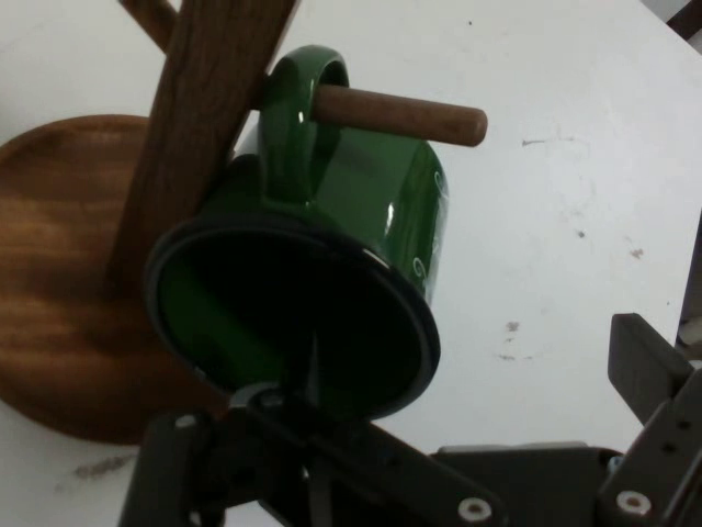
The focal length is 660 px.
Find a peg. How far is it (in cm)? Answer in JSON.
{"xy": [405, 116], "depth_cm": 17.0}
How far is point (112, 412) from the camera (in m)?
0.25
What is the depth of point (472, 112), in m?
0.17
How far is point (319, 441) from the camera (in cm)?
11.7
